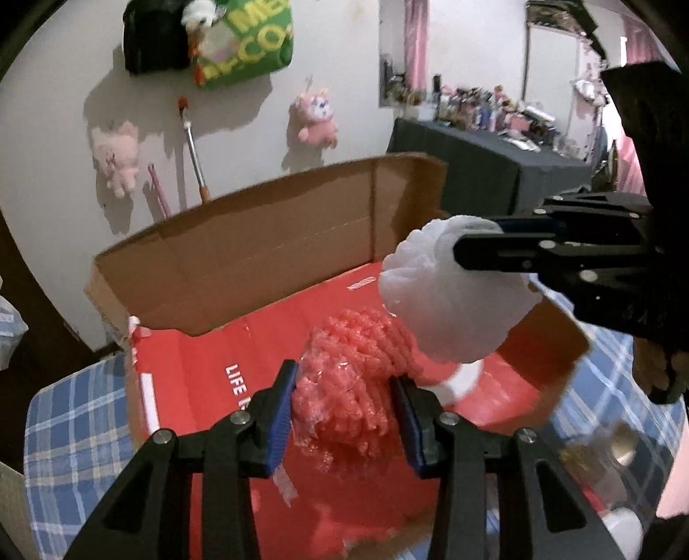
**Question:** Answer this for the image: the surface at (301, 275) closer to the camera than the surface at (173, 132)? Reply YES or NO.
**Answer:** YES.

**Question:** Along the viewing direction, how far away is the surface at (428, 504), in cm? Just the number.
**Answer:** 13.8

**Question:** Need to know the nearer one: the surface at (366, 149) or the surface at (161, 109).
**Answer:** surface at (161, 109)

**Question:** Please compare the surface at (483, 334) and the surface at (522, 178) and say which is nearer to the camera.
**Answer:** surface at (483, 334)

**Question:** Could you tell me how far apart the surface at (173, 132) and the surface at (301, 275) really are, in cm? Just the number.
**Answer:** 89.1

